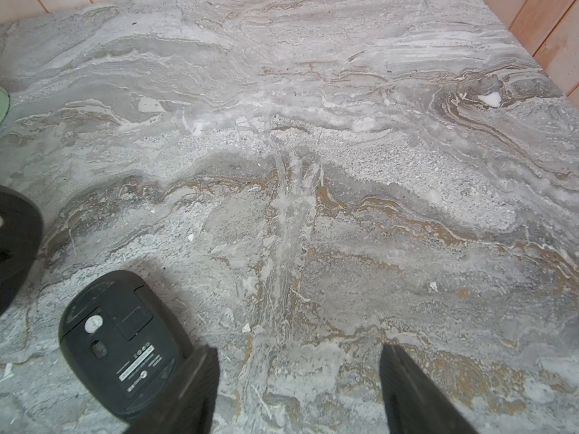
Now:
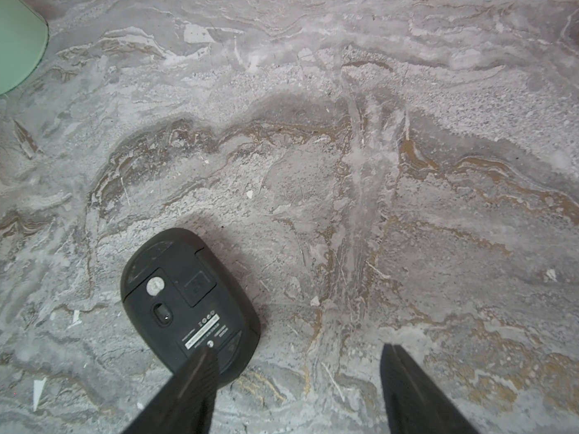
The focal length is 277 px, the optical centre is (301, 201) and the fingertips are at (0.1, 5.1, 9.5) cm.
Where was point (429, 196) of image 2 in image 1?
[339, 230]
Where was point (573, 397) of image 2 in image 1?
[455, 386]
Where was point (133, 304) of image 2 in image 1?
[70, 343]
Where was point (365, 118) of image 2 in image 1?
[289, 170]
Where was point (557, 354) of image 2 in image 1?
[442, 351]
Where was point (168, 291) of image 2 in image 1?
[106, 328]
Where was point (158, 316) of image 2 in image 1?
[94, 352]
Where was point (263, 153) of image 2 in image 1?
[203, 201]
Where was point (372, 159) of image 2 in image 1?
[295, 202]
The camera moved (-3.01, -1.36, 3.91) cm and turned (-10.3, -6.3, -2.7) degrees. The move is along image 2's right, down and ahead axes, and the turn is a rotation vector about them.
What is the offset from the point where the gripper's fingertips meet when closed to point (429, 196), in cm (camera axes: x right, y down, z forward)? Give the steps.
Match in image 1: (339, 230)
Lens distortion: small
Without the rotation = (339, 230) rotated by (10.3, 6.3, 2.7) degrees = (370, 183)
Parallax in x = 370 - 429 = -59 px
Pixels from centre = 370 - 301 = 69 px
Depth = (focal length × move right - pixels from centre × move ahead) / parallax = (277 × (-3.01) - 69 × 3.91) / (-59) = (-833.77 - 269.79) / (-59) = -1103.56 / (-59) = 18.7 cm
Right of the camera = (x - centre x) × depth / focal length = (429 - 301) × 18.7 / 277 = 8.6 cm
Down from the camera = (y - centre y) × depth / focal length = (196 - 201) × 18.7 / 277 = -0.3 cm
From the fingertips = (right, down, depth) - fingertips = (8.6, -0.3, 18.7) - (0.1, 5.1, 9.5) = (8.5, -5.4, 9.2) cm
Would the fingertips close on that exact spot? no
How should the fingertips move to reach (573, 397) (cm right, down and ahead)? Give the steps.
Match in image 1: (455, 386)
Lens distortion: small
Without the rotation = (455, 386) rotated by (10.3, 6.3, 2.7) degrees = (472, 337)
Parallax in x = 472 - 573 = -101 px
Pixels from centre = 472 - 301 = 171 px
Depth = (focal length × move right - pixels from centre × move ahead) / parallax = (277 × (-3.01) - 171 × 3.91) / (-101) = (-833.77 - 668.61) / (-101) = -1502.38 / (-101) = 14.9 cm
Right of the camera ≈ 14.7 cm
Down from the camera ≈ 9.8 cm
From the fingertips = (right, down, depth) - fingertips = (14.7, 9.8, 14.9) - (0.1, 5.1, 9.5) = (14.6, 4.7, 5.4) cm
Would the fingertips close on that exact spot? no
